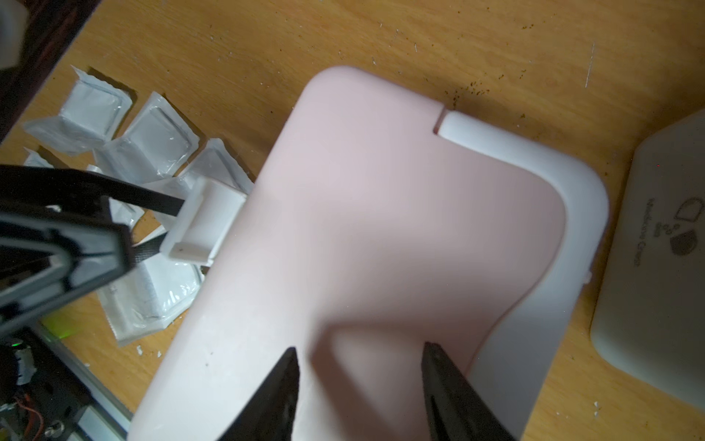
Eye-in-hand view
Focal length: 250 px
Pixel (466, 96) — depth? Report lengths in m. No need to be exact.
Around 0.28 m

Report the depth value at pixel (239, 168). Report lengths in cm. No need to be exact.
Around 30 cm

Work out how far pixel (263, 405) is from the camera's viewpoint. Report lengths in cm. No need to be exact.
Around 7 cm

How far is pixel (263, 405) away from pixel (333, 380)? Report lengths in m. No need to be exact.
Around 0.04 m

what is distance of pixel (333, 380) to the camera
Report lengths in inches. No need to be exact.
Around 4 in

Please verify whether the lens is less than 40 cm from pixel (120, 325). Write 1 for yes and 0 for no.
1

